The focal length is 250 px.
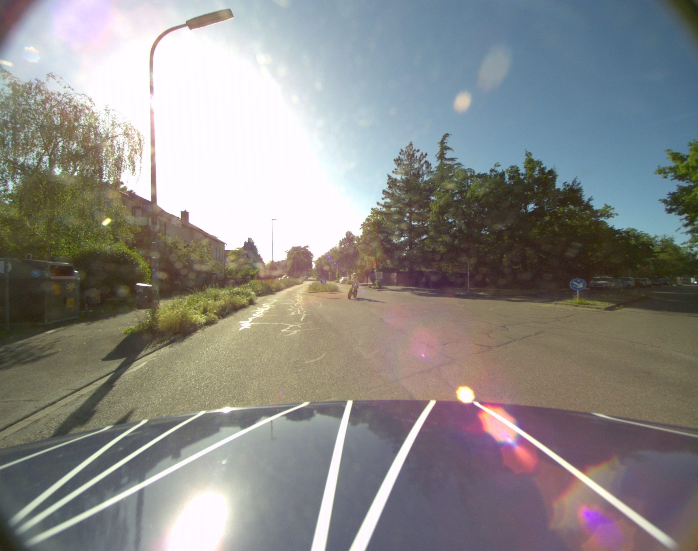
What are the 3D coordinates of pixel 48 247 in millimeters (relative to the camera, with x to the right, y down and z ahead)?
(-9952, -1025, 8069)

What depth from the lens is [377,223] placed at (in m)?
28.3

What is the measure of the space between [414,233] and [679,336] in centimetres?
2269

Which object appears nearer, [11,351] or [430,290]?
[11,351]

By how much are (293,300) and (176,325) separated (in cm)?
1001

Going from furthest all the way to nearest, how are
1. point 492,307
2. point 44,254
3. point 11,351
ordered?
point 492,307 > point 44,254 > point 11,351

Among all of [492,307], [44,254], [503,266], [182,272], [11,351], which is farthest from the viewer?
[503,266]

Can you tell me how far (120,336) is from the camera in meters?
6.26

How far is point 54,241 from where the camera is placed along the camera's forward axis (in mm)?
7975

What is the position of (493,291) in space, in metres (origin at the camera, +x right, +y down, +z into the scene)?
(13.88, 1.32, 23.72)

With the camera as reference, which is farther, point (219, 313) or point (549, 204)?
point (549, 204)

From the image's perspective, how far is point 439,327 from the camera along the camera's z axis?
307 inches

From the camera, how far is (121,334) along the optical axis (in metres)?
6.04

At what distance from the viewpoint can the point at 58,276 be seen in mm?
7166

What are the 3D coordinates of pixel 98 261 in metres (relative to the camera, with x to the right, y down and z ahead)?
(-10.38, -0.70, 10.09)

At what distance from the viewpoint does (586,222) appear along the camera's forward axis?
30.9 m

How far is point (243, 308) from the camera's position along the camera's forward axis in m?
12.3

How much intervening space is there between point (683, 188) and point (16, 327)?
28004 millimetres

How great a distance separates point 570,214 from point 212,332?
1410 inches

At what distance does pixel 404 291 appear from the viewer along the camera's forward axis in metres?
25.8

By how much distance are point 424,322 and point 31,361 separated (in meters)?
9.37

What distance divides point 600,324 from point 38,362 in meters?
14.9

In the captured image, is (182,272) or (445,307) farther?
(182,272)
